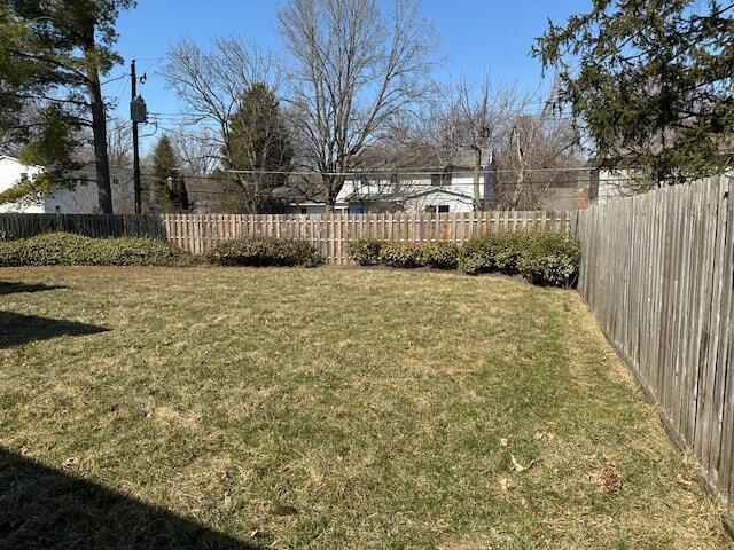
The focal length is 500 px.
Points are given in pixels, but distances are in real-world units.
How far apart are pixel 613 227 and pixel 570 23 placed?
16.1ft

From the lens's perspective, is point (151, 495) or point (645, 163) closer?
point (151, 495)

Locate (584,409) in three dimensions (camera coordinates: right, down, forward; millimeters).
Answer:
(1632, 1012, 3779)

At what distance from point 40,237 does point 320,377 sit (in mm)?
13202

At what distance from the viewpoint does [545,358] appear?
16.7 feet

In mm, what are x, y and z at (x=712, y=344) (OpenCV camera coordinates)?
(1796, 360, 2613)

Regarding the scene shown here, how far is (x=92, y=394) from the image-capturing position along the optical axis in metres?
3.98

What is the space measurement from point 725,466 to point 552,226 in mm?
9930

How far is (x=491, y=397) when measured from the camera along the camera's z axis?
13.2ft

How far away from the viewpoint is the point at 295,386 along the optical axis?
13.8ft

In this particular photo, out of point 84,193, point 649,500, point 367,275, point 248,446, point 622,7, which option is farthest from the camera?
point 84,193

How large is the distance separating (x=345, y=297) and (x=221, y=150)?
25198mm

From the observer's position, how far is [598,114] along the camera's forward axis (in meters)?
8.34

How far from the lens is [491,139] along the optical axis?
26.8 m

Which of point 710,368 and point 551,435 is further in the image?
point 551,435

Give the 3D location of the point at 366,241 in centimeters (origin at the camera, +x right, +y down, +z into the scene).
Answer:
(-1, -88, 1303)

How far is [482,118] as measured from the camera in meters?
26.0

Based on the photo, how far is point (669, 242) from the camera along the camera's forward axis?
357 centimetres

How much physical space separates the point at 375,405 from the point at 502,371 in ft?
4.72

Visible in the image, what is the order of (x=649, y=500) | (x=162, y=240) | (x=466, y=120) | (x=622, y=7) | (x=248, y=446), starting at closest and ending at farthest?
(x=649, y=500)
(x=248, y=446)
(x=622, y=7)
(x=162, y=240)
(x=466, y=120)

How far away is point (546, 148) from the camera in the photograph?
26.7m

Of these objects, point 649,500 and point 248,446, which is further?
point 248,446

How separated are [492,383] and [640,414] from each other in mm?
1130
